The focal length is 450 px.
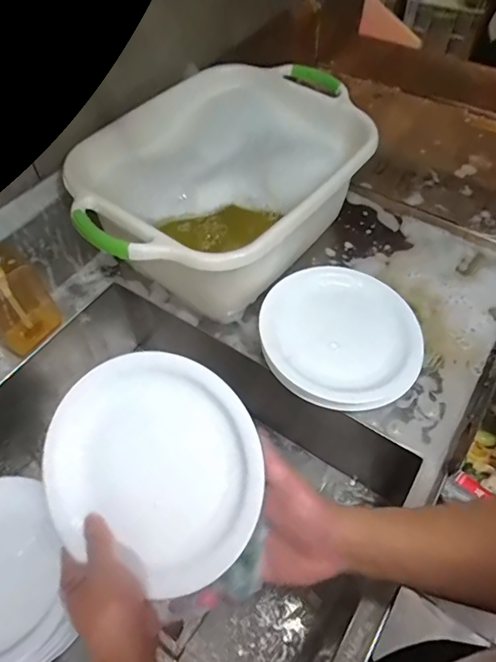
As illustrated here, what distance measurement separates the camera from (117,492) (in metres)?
0.473

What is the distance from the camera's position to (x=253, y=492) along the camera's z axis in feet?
1.394

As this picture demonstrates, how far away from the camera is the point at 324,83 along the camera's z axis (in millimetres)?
739

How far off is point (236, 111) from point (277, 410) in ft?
1.619

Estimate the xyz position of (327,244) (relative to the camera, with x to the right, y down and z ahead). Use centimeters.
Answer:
(13.9, -15.1, 79.2)

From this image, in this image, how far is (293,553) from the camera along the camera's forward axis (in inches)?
16.58

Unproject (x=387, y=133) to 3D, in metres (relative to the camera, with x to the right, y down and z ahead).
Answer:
(0.289, -0.407, 0.939)

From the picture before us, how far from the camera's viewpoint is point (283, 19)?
3.097 ft

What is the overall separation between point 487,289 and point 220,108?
1.689 ft

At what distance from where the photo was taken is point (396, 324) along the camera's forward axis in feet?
2.137

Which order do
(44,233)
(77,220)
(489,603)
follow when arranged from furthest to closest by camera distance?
(44,233), (77,220), (489,603)

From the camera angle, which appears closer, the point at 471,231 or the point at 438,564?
the point at 438,564

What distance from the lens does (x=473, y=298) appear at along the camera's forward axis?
0.721 m

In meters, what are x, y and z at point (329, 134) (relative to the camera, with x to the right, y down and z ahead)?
(0.123, -0.298, 0.689)

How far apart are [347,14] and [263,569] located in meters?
1.318

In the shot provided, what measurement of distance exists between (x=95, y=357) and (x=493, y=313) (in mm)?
664

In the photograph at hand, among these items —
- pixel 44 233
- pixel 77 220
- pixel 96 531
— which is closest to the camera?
pixel 96 531

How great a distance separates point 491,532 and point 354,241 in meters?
0.543

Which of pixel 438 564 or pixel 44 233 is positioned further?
pixel 44 233

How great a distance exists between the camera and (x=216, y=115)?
72.5 cm

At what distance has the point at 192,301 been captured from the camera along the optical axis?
2.236 ft

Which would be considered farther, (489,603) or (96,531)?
(96,531)

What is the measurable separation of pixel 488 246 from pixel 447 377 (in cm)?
29.6
